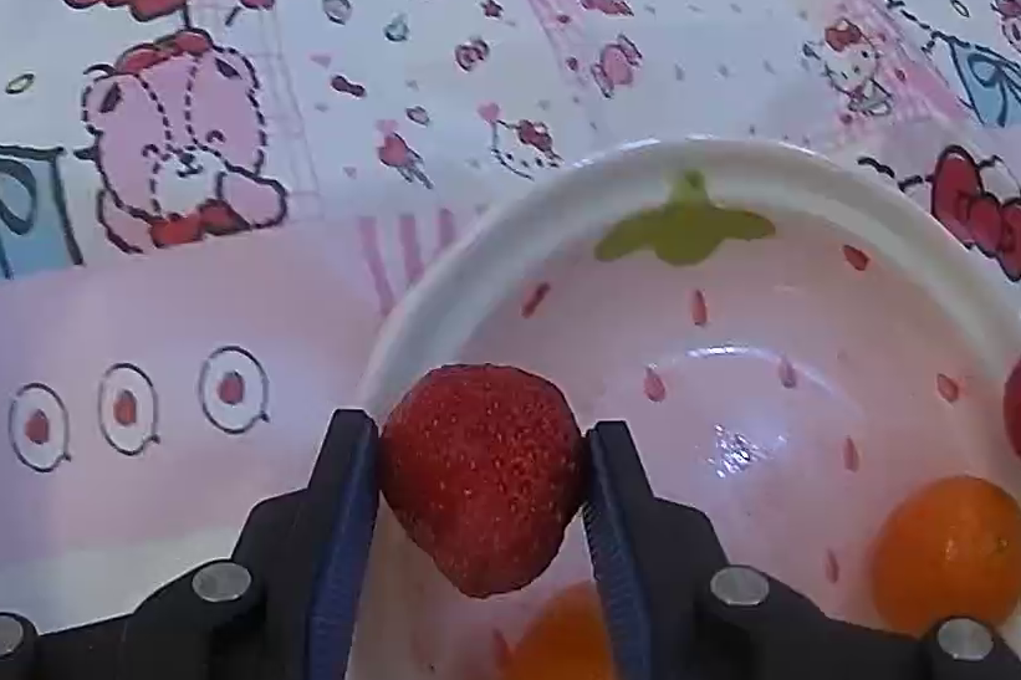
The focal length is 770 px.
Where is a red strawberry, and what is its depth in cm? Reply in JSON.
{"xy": [483, 496], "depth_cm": 10.3}
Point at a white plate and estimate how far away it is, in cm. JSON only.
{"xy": [673, 193], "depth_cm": 18.5}
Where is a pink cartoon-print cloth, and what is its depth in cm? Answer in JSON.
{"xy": [221, 68], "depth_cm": 17.7}
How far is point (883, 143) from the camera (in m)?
0.204
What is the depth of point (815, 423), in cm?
18.4
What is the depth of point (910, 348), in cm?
18.9
